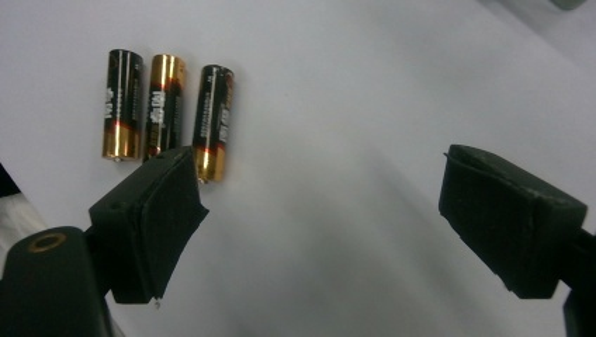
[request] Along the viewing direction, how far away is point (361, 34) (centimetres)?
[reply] 13.6
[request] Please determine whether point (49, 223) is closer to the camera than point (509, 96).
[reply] no
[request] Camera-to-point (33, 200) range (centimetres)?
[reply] 14.8
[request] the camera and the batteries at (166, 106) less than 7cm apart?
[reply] no
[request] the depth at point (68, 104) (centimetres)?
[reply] 15.1
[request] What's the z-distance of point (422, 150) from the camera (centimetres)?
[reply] 12.7
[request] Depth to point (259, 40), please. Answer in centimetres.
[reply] 14.2
